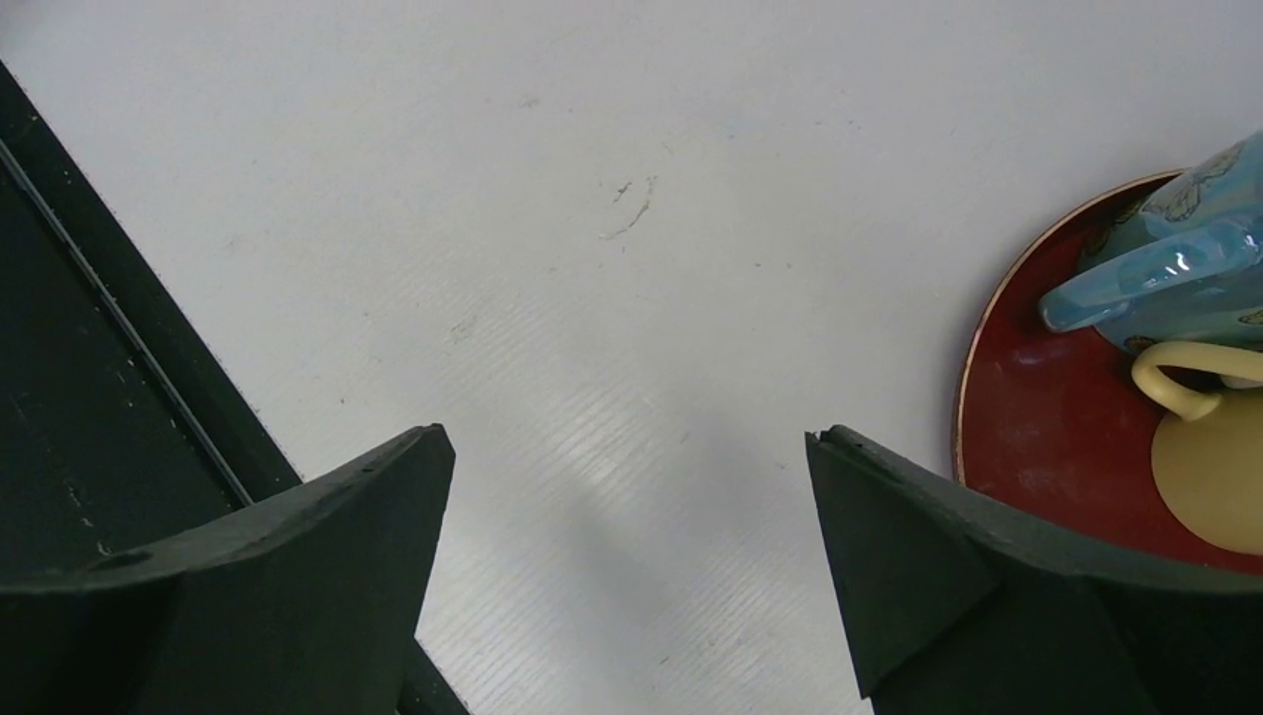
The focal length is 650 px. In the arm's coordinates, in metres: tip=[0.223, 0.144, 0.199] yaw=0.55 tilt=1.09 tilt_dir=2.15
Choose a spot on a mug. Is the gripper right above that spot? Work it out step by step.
Mug: pixel (1208, 446)
Spot straight below the gripper: (647, 473)
Error right in the image ~ 0.256 m
Error up in the image ~ 0.011 m
Image right, in the arm's axes = (cos(yaw), sin(yaw)) = (cos(0.55), sin(0.55)) = (0.853, 0.523)
Image up, in the arm's axes = (-sin(yaw), cos(yaw)) = (-0.523, 0.853)
Move = error right * image right + error up * image up = 0.256 * (0.853, 0.523) + 0.011 * (-0.523, 0.853) = (0.213, 0.143) m
New position = tip + move = (0.223, 0.144) + (0.213, 0.143) = (0.436, 0.287) m
Length of the move = sqrt(0.213**2 + 0.143**2) = 0.257 m
Lined up (within 0.02 m)? 0.257 >= 0.02, so no
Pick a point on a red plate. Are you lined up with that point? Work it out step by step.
Red plate: pixel (1059, 417)
Spot straight below the gripper: (647, 473)
Error right in the image ~ 0.209 m
Error up in the image ~ 0.028 m
Image right, in the arm's axes = (cos(yaw), sin(yaw)) = (cos(0.55), sin(0.55)) = (0.853, 0.523)
Image up, in the arm's axes = (-sin(yaw), cos(yaw)) = (-0.523, 0.853)
Move = error right * image right + error up * image up = 0.209 * (0.853, 0.523) + 0.028 * (-0.523, 0.853) = (0.164, 0.133) m
New position = tip + move = (0.223, 0.144) + (0.164, 0.133) = (0.387, 0.277) m
Length of the move = sqrt(0.164**2 + 0.133**2) = 0.211 m
Lined up (within 0.02 m)? 0.211 >= 0.02, so no
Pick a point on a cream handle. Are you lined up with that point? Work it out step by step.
Cream handle: pixel (1229, 361)
Spot straight below the gripper: (647, 473)
Error right in the image ~ 0.248 m
Error up in the image ~ 0.044 m
Image right, in the arm's axes = (cos(yaw), sin(yaw)) = (cos(0.55), sin(0.55)) = (0.853, 0.523)
Image up, in the arm's axes = (-sin(yaw), cos(yaw)) = (-0.523, 0.853)
Move = error right * image right + error up * image up = 0.248 * (0.853, 0.523) + 0.044 * (-0.523, 0.853) = (0.189, 0.167) m
New position = tip + move = (0.223, 0.144) + (0.189, 0.167) = (0.412, 0.311) m
Length of the move = sqrt(0.189**2 + 0.167**2) = 0.252 m
Lined up (within 0.02 m)? 0.252 >= 0.02, so no
